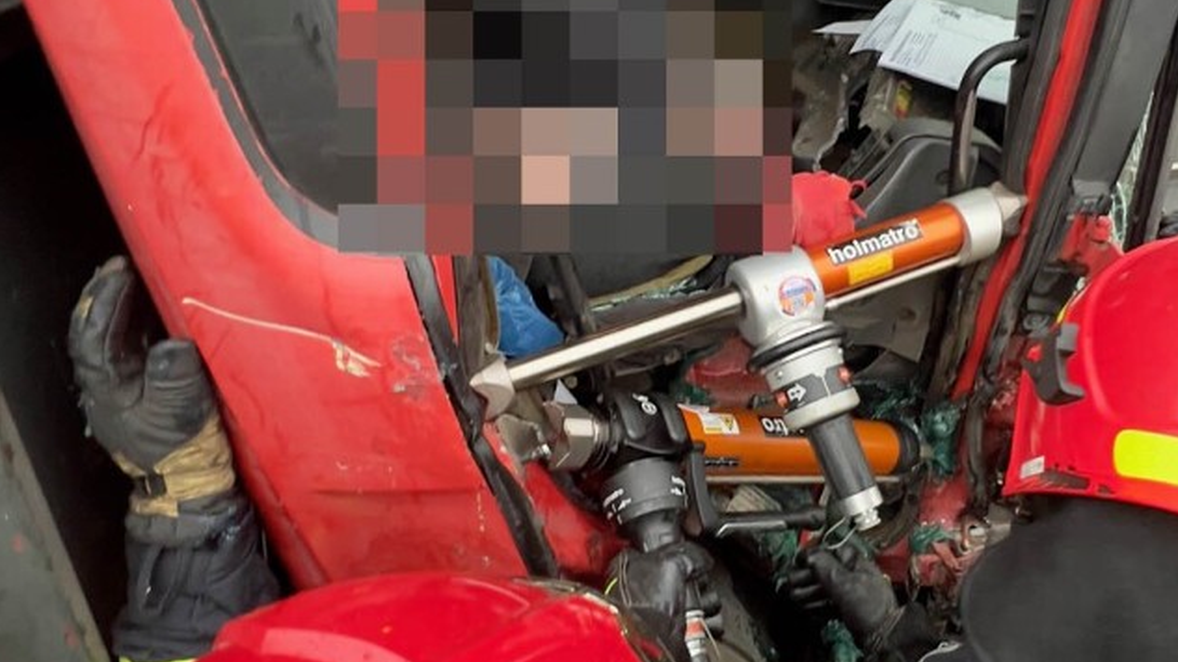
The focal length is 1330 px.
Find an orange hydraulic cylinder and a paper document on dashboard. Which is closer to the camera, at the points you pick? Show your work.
Orange hydraulic cylinder: pixel (782, 450), depth: about 151.0 cm
Paper document on dashboard: pixel (937, 41), depth: about 181.6 cm
Depths: 151.0 < 181.6
Answer: orange hydraulic cylinder
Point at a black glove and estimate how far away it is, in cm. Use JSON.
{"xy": [149, 410], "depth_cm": 100.3}
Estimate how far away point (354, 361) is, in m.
0.986
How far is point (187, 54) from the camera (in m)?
0.908
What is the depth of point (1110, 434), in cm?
106.2
